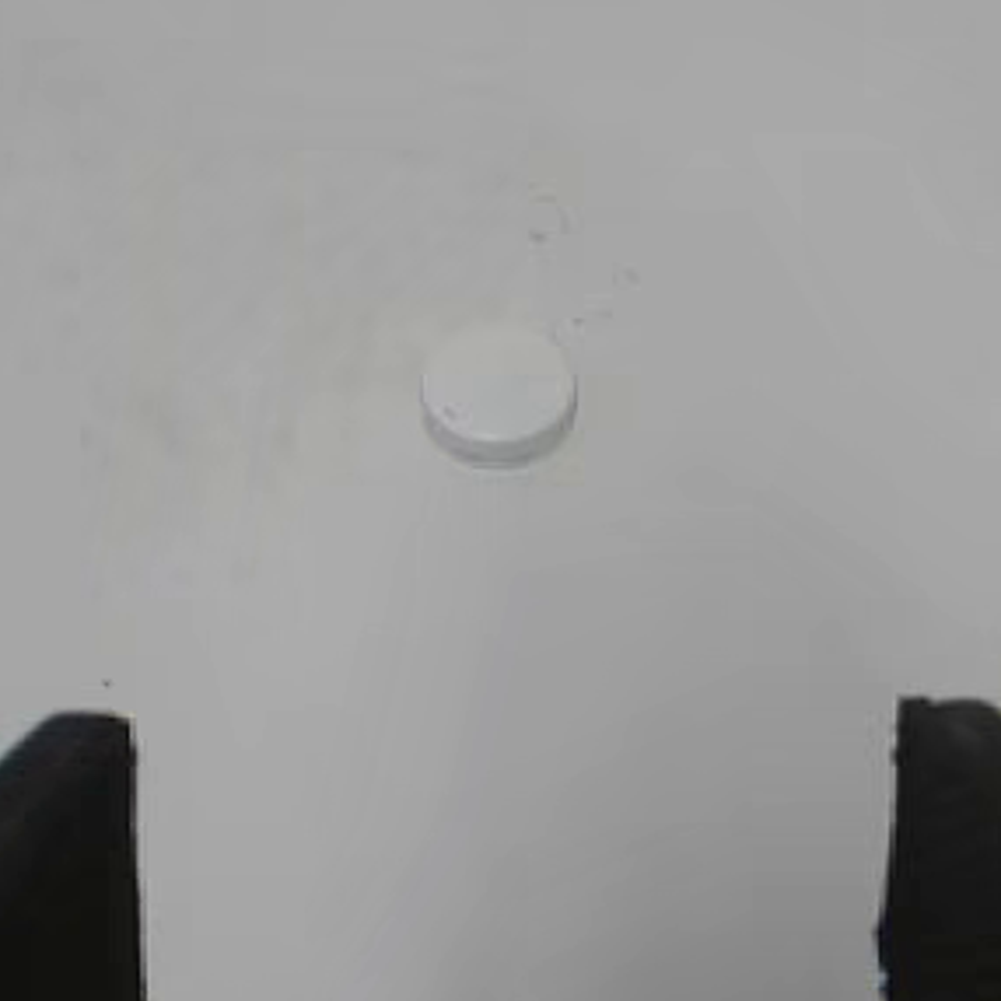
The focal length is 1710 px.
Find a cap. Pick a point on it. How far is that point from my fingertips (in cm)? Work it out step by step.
Where the fingertips would meet: pixel (519, 839), depth ~ 12.1 cm
Cap: pixel (502, 390), depth ~ 43.7 cm
Ahead = object depth - fingertip depth = 43.7 - 12.1 = 31.6 cm
Right of the fingertips ~ -0.8 cm
Down from the fingertips ~ -4.8 cm
Distance = sqrt(ahead**2 + right**2 + down**2) = sqrt(31.6**2 + (-0.8)**2 + (-4.8)**2) = 32.0 cm
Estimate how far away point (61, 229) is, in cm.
47.2
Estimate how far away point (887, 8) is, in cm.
53.8
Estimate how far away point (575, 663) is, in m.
0.393
